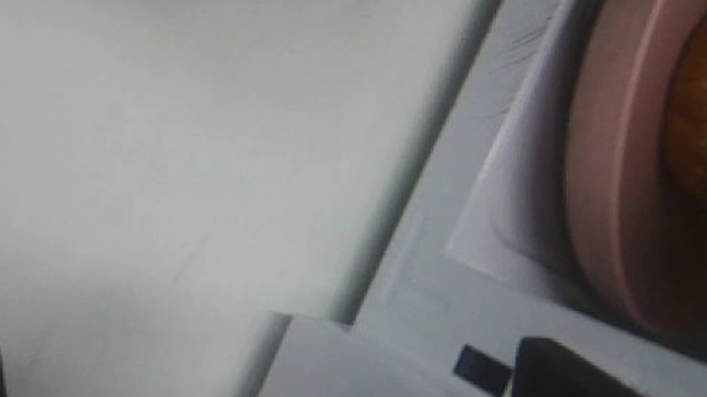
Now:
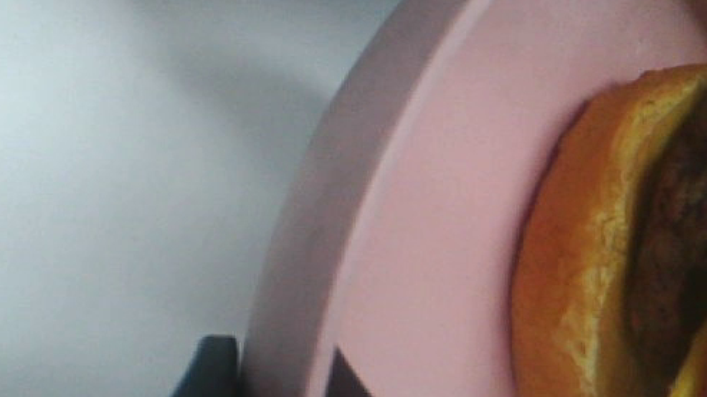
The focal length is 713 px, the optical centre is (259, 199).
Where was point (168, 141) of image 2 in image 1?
[13, 25]
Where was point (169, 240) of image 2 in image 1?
[30, 145]
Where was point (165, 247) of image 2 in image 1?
[25, 154]
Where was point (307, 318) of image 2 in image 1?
moved
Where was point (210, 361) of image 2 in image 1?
on the gripper
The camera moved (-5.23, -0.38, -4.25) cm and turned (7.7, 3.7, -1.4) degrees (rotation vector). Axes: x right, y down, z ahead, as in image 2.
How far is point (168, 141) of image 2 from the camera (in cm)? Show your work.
Same point in image 1: (13, 25)
Lens distortion: small
With the camera's turn undone = (13, 25) rotated by (-7.7, -3.7, 1.4) degrees = (-30, 114)
Shift in x = -30 − 168 = -198 px
Pixels from centre = -30 − 259 = -289 px
Depth = (focal length × move right − pixels from centre × move ahead) / shift = (713 × (-5.23) − (-289) × (-4.25)) / (-198) = (-3728.99 − 1228.25) / (-198) = -4957.24 / (-198) = 25.0 cm
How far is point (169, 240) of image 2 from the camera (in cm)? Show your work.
Same point in image 1: (30, 145)
Lens distortion: small
With the camera's turn undone = (30, 145) rotated by (-7.7, -3.7, 1.4) degrees = (-21, 235)
Shift in x = -21 − 169 = -190 px
Pixels from centre = -21 − 259 = -280 px
Depth = (focal length × move right − pixels from centre × move ahead) / shift = (713 × (-5.23) − (-280) × (-4.25)) / (-190) = (-3728.99 − 1190) / (-190) = -4918.99 / (-190) = 25.9 cm
